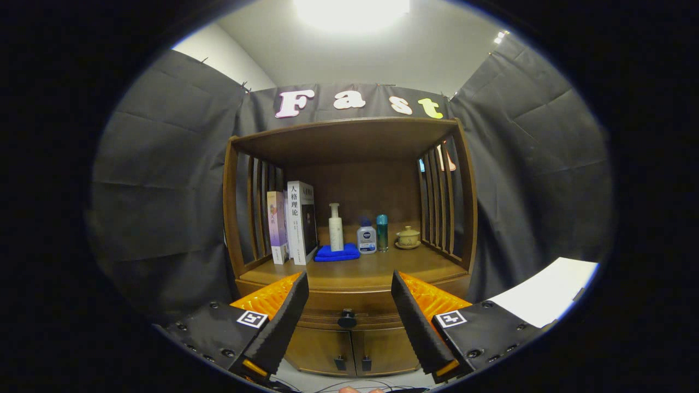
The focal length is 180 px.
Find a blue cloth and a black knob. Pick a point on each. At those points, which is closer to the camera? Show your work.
Blue cloth: at (326, 255), depth ≈ 49.5 cm
Black knob: at (348, 322), depth ≈ 28.6 cm
Depths: 28.6 < 49.5
Closer to the camera: black knob
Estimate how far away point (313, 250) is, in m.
0.542
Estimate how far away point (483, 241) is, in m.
0.876
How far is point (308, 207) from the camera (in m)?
0.545
